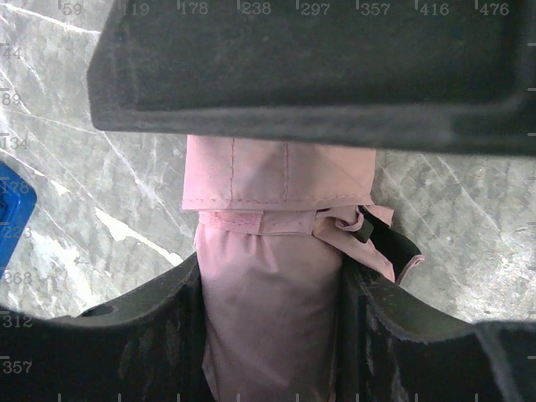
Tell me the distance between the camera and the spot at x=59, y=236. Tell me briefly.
Estimated at 201 millimetres.
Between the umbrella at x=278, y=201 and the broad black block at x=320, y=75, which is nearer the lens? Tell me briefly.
The broad black block is nearer the lens.
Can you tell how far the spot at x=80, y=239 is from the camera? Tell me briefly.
Its depth is about 197 millimetres.
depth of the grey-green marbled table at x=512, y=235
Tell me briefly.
It's about 129 millimetres away.
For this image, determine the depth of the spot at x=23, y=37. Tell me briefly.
The depth is 185 millimetres.
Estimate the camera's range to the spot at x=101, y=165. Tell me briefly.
Around 184 millimetres.
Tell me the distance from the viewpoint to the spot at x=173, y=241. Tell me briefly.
Somewhere near 178 millimetres.
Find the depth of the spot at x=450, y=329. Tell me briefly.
It's about 63 millimetres away.
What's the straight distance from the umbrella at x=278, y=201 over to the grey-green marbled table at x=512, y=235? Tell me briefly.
Estimated: 98 millimetres.
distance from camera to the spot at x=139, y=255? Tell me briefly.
About 187 millimetres.
